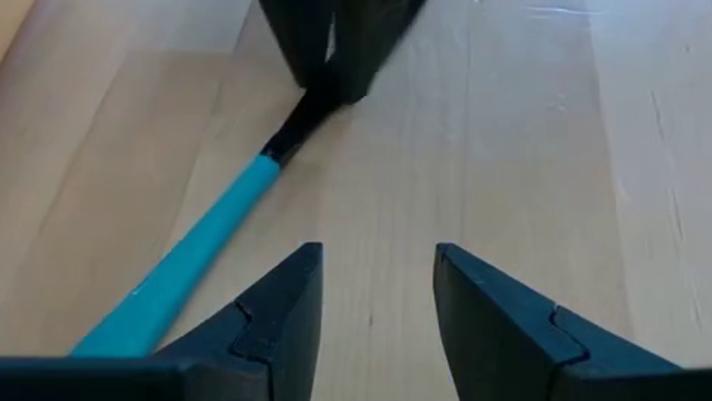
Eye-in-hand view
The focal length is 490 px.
Question: Under 3 inches from the camera, the teal handle at (208, 235)?
Answer: No

Question: Please tell me the depth of the surface at (78, 289) as seen from the camera.
Answer: 6.0 inches

Question: whats closer to the camera the surface at (524, 227) or the surface at (259, 110)
Answer: The surface at (524, 227)

Question: How far away from the viewer does the surface at (681, 171) sit?
Answer: 6.4 inches

Question: Camera distance of the surface at (693, 272)?
Answer: 5.8 inches

Question: Which of the two, the surface at (406, 113) or the surface at (39, 347), is further from the camera?
Answer: The surface at (406, 113)

Question: How much distance lies between the surface at (406, 113) and the teal handle at (208, 235), point to point?
Answer: 3.2 inches

